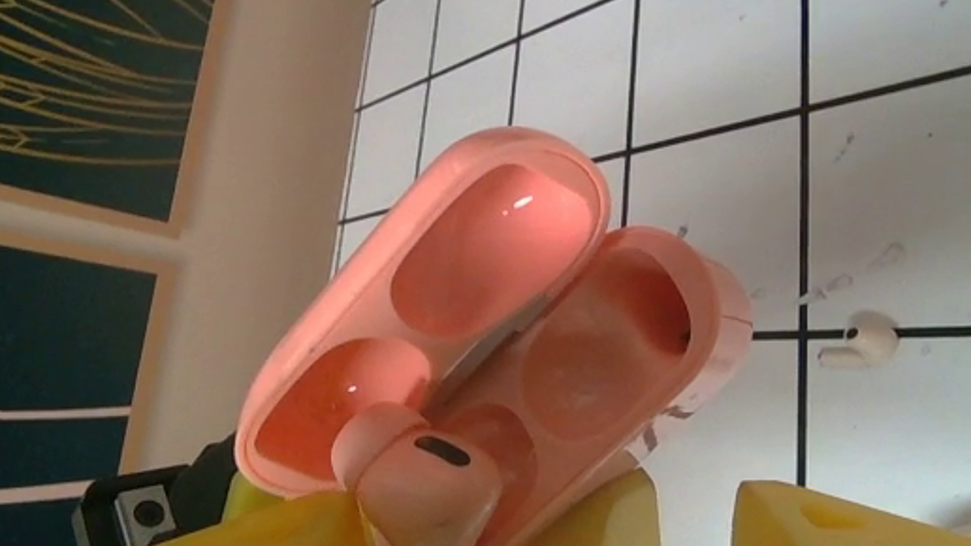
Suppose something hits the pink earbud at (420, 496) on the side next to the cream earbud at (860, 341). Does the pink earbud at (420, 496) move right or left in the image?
left
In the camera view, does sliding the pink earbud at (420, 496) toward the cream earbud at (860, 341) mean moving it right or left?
right
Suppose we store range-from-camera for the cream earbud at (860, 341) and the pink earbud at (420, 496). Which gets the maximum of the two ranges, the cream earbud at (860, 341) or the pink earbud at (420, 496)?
the cream earbud
